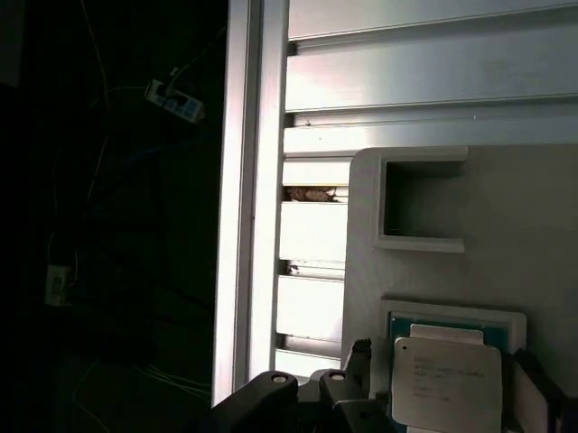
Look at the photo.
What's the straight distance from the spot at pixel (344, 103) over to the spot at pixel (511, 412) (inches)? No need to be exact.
roughly 6 inches
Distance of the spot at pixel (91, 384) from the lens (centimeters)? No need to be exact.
122 centimeters from the camera.
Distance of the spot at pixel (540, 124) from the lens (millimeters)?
It's roughly 141 millimeters from the lens.
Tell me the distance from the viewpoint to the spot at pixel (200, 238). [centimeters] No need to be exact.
I'd estimate 106 centimeters.
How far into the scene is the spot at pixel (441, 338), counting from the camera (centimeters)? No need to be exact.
About 15 centimeters from the camera.
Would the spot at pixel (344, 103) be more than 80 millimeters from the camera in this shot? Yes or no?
Yes
